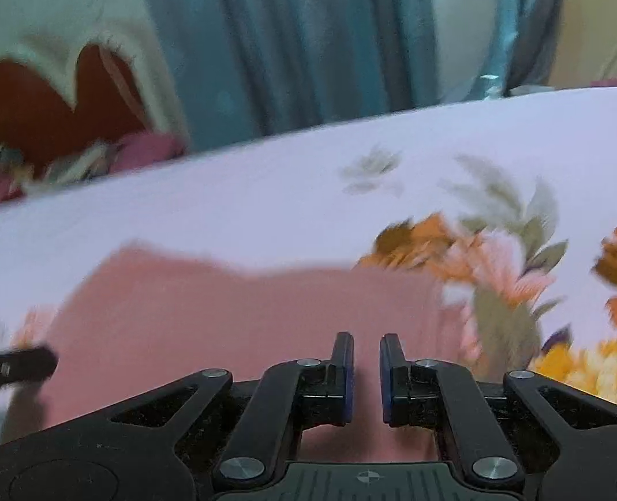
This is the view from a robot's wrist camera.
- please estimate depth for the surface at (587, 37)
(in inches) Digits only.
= 35.3
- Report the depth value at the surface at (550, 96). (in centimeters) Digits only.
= 38.7
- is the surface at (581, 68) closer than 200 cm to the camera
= Yes
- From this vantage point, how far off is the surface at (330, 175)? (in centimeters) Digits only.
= 37.2
